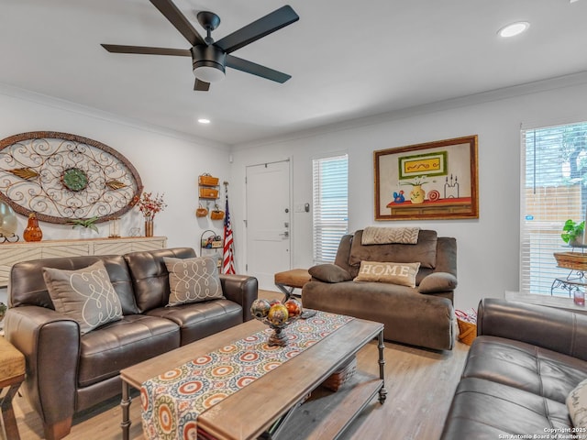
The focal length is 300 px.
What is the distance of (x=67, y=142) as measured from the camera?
3.49 meters

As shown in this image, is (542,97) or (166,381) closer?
(166,381)

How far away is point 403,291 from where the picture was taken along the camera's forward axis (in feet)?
9.12

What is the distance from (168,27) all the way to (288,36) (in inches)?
34.1

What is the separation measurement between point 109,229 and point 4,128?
4.79ft

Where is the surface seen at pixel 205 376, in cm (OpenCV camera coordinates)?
(-38, 67, 129)

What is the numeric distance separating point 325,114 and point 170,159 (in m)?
2.43

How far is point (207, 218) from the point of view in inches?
203

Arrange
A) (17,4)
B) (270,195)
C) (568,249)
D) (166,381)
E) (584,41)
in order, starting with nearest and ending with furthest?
(166,381)
(17,4)
(584,41)
(568,249)
(270,195)

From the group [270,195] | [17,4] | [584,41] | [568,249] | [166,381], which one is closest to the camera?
[166,381]

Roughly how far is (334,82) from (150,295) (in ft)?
8.65

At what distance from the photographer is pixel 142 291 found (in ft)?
8.11

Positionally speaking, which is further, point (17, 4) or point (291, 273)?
point (291, 273)

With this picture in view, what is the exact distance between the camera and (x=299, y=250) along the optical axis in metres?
4.72

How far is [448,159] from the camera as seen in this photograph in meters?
3.52

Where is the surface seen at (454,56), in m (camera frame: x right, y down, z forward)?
(1.38, -1.40, 2.56)

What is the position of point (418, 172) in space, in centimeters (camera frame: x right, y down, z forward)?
(155, -59, 370)

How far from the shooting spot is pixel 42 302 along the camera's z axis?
1.97 metres

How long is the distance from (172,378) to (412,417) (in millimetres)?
1392

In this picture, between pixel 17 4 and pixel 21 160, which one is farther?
pixel 21 160

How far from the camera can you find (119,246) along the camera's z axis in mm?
3611

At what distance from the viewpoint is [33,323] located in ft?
5.10

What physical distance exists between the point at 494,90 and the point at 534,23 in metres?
1.22
